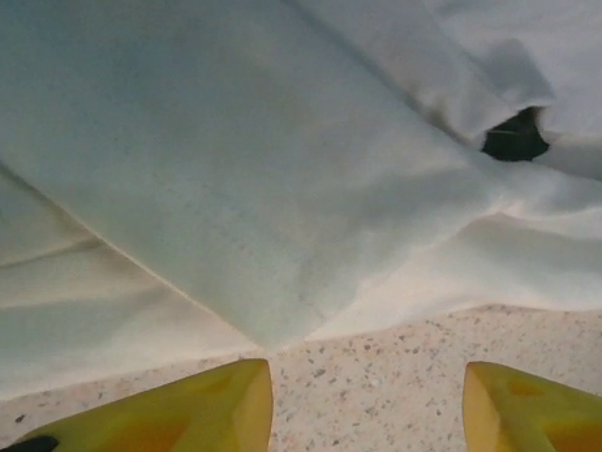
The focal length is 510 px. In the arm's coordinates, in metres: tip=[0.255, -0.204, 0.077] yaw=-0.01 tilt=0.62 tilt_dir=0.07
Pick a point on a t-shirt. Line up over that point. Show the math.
T-shirt: at (244, 190)
Spot straight below the gripper: (241, 257)
Offset right in the image: about 0.004 m
Offset up in the image: about 0.017 m
Image right, in the arm's axes = (cos(yaw), sin(yaw)) = (cos(-0.01), sin(-0.01)) = (1.000, -0.010)
Image up, in the arm's axes = (-sin(yaw), cos(yaw)) = (0.010, 1.000)
Move = offset right * image right + offset up * image up = 0.004 * (1.000, -0.010) + 0.017 * (0.010, 1.000) = (0.004, 0.017) m
Target = tip + move = (0.255, -0.204) + (0.004, 0.017) = (0.259, -0.187) m
Length of the move = sqrt(0.004^2 + 0.017^2) = 0.017 m
Lined up before the move (within 0.02 m)? 0.017 < 0.02, so yes
